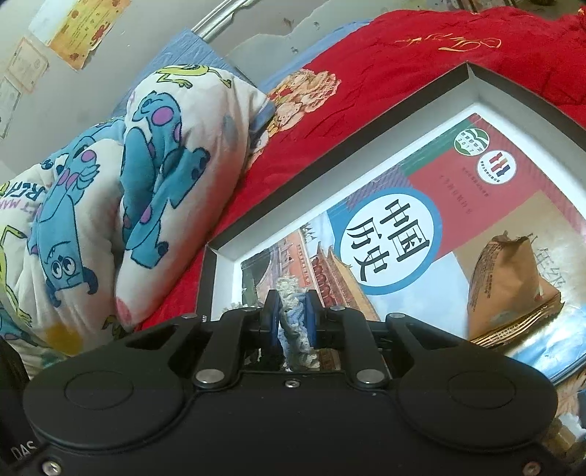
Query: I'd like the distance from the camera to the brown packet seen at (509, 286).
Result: Roughly 7.9cm.
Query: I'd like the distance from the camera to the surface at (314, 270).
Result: Roughly 21.3cm.
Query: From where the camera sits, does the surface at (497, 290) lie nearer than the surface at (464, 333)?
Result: Yes.
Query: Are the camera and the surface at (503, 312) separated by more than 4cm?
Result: Yes.
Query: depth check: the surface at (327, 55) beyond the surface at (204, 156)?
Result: Yes.
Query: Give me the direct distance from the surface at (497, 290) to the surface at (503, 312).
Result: Roughly 1.0cm.
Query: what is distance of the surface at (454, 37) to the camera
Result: Roughly 24.9cm.
